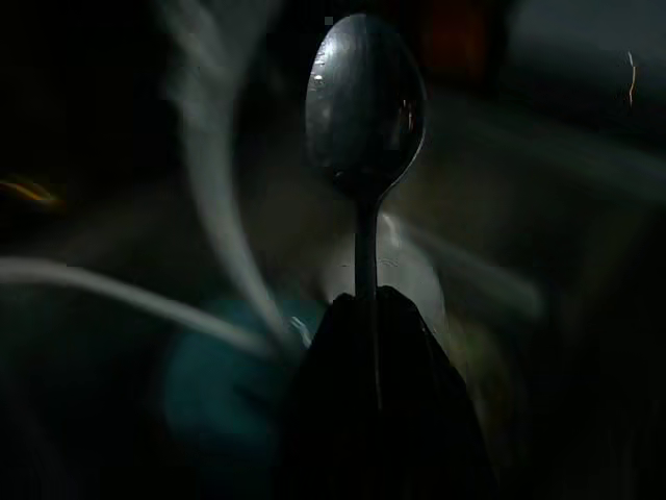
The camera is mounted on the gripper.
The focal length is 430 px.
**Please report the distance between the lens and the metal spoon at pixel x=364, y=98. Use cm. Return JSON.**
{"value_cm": 12.6}

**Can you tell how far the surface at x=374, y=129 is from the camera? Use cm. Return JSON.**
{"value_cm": 12.7}

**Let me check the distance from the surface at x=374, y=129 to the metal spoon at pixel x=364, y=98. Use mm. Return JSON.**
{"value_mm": 9}

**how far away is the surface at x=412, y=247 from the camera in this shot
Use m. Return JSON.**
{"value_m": 0.604}

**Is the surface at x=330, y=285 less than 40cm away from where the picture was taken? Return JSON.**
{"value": false}

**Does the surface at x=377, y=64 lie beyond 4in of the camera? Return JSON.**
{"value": true}

